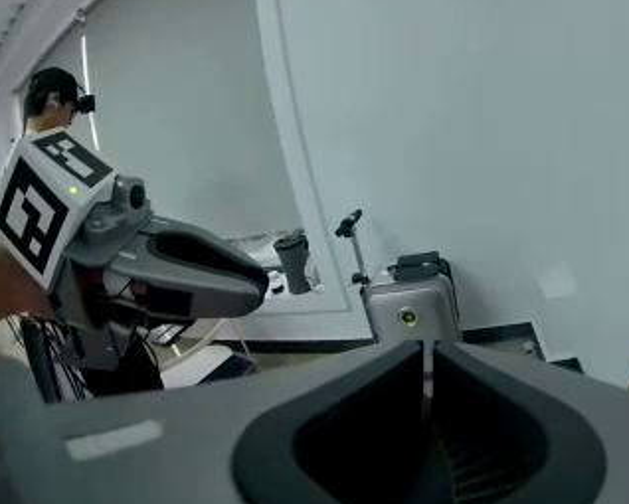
Input: What distance is the spot at <507, 190> from the camera at, in metres?
Output: 1.021 m
Input: What's the distance from my viewpoint to the spot at <505, 95>, in metres?
Output: 0.882 m
Input: If you measured straight from the spot at <505, 95> to the spot at <250, 269> with a ruler, what would you get, in metres?
Output: 1.157 m
Input: Camera-to-spot at <449, 18> range, in metres?
Output: 0.862 m
Input: How far away does the spot at <250, 269> sit from the point where this was shot, in metres?
Output: 0.265 m
Input: How far is the spot at <246, 22> beyond the spot at <277, 44> as seen from the camera, in metres?
Output: 0.202 m
Input: camera to the spot at <418, 216> distance pls
Use metres.
Output: 1.238 m
